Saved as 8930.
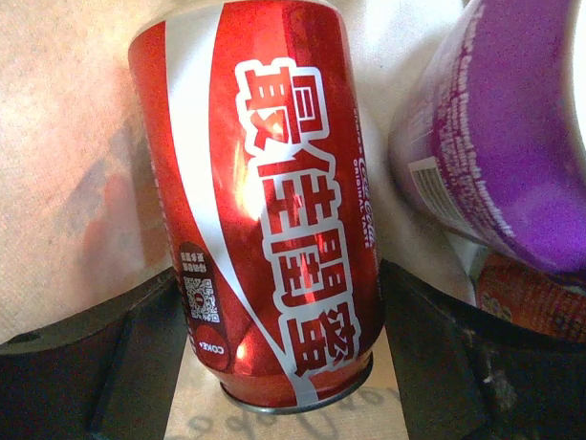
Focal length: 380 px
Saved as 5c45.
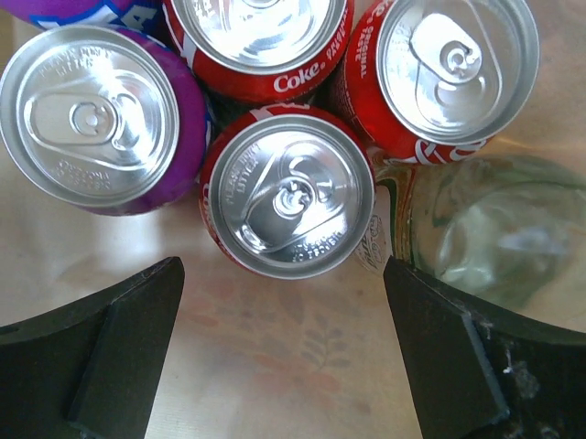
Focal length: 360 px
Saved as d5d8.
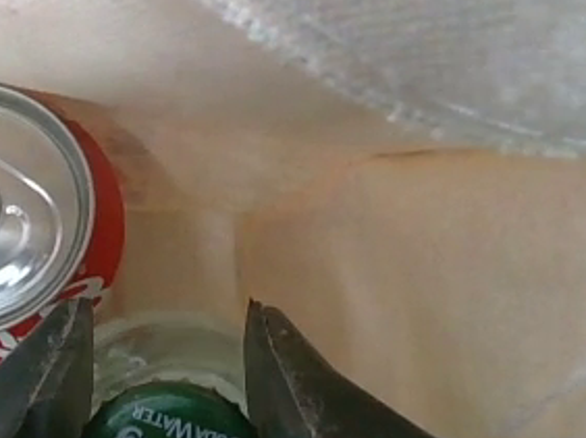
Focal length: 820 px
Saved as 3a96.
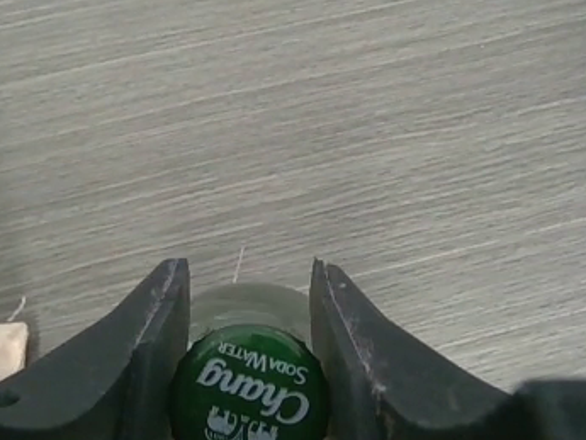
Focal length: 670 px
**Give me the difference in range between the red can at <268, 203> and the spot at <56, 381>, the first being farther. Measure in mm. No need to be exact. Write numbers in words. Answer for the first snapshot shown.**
Thirty-seven millimetres.

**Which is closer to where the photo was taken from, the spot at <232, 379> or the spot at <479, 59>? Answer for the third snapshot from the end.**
The spot at <479, 59>.

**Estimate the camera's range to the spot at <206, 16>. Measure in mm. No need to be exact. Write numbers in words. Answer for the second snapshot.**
One hundred five millimetres.

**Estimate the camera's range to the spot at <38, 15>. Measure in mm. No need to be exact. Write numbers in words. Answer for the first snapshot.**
One hundred forty-six millimetres.

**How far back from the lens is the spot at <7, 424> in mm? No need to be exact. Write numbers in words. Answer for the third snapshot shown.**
Eighty-six millimetres.

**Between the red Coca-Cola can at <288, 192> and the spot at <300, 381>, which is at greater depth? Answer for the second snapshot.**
The spot at <300, 381>.

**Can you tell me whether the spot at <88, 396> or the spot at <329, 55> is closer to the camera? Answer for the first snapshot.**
The spot at <88, 396>.

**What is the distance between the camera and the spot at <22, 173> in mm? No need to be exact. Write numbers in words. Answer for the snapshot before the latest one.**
One hundred sixty-three millimetres.

